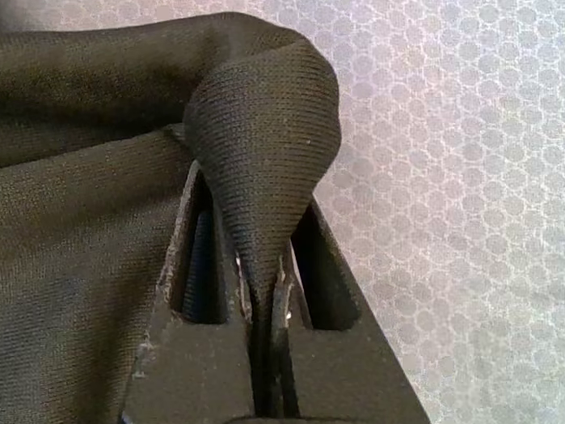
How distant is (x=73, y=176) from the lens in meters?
0.144

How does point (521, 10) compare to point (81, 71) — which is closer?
point (81, 71)

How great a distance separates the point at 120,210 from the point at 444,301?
0.348 feet

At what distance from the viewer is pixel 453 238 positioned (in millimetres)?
179

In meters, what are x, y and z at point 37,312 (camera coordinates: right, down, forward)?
(-0.070, 0.029, 0.141)

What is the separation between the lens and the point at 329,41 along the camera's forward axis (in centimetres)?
18.0

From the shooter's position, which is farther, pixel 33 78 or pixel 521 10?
pixel 521 10

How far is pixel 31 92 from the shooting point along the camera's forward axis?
13.7cm

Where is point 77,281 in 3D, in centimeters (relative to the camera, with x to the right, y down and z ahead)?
(-6.0, 2.0, 14.5)

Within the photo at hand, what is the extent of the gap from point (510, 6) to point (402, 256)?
3.79 inches

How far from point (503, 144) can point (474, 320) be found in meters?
0.058

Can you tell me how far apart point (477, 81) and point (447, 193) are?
0.041 m

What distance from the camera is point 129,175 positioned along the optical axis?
0.488 ft

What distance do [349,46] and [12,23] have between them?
0.384 feet

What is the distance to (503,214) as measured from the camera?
0.598 feet

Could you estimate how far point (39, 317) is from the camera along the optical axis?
0.141 meters

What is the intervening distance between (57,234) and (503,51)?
0.160m

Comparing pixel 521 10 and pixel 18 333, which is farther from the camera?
pixel 521 10

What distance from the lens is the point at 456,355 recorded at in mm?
176

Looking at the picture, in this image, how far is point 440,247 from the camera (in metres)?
0.178

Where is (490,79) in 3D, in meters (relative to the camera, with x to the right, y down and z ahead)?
(0.069, -0.045, 0.187)
